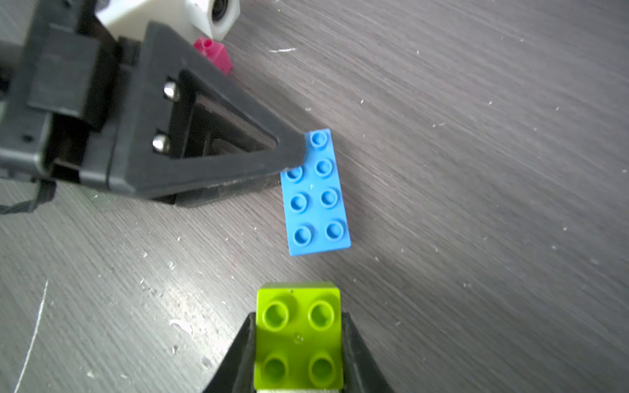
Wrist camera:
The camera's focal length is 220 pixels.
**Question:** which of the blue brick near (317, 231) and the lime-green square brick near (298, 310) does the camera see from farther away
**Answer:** blue brick

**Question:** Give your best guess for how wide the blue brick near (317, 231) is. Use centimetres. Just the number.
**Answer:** 3.1

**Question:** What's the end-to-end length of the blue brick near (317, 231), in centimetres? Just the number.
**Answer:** 5.0

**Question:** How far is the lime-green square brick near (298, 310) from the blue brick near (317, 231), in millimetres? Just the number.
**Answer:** 39

